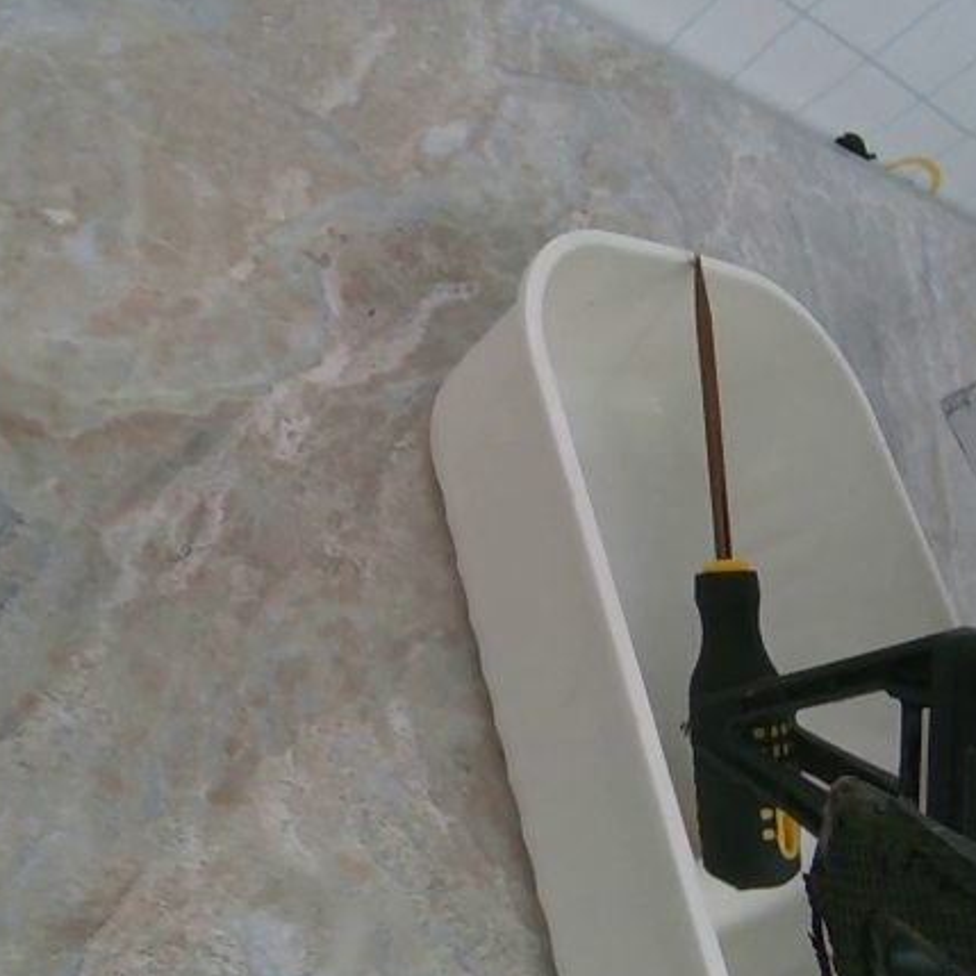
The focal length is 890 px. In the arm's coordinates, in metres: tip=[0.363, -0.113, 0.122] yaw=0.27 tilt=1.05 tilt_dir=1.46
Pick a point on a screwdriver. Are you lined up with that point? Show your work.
Screwdriver: at (738, 688)
Spot straight below the gripper: (81, 898)
Gap right in the picture ≈ 0.165 m
Gap up in the picture ≈ 0.058 m
Picture right, in the arm's axes = (cos(yaw), sin(yaw)) = (cos(0.27), sin(0.27)) = (0.964, 0.267)
Picture up, in the arm's axes = (-sin(yaw), cos(yaw)) = (-0.267, 0.964)
Move = gap right × picture right + gap up × picture up = 0.165 × (0.964, 0.267) + 0.058 × (-0.267, 0.964) = (0.144, 0.100) m
Goal = tip + move = (0.363, -0.113) + (0.144, 0.100) = (0.507, -0.013) m
Length of the move = √(0.144² + 0.100²) = 0.175 m
Lined up (within 0.02 m)? 0.175 ≥ 0.02, so no
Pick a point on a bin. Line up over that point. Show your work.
Bin: at (501, 597)
Spot straight below the gripper: (81, 898)
Gap right in the picture ≈ 0.095 m
Gap up in the picture ≈ 0.077 m
Picture right, in the arm's axes = (cos(yaw), sin(yaw)) = (cos(0.27), sin(0.27)) = (0.964, 0.267)
Picture up, in the arm's axes = (-sin(yaw), cos(yaw)) = (-0.267, 0.964)
Move = gap right × picture right + gap up × picture up = 0.095 × (0.964, 0.267) + 0.077 × (-0.267, 0.964) = (0.071, 0.100) m
Goal = tip + move = (0.363, -0.113) + (0.071, 0.100) = (0.434, -0.013) m
Length of the move = √(0.071² + 0.100²) = 0.123 m
Already lined up (within 0.02 m)? 0.123 ≥ 0.02, so no
